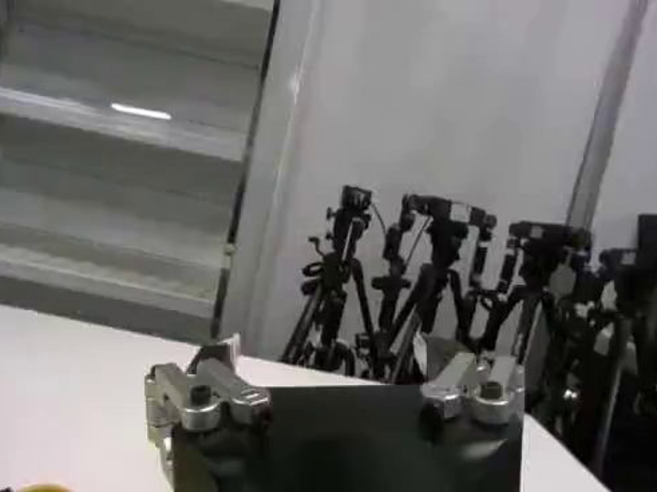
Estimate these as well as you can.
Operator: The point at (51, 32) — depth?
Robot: 1.32 m
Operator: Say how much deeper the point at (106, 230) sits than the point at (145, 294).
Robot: 0.37 m
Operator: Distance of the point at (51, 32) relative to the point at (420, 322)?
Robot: 1.38 m
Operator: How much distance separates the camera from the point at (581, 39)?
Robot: 1.54 m
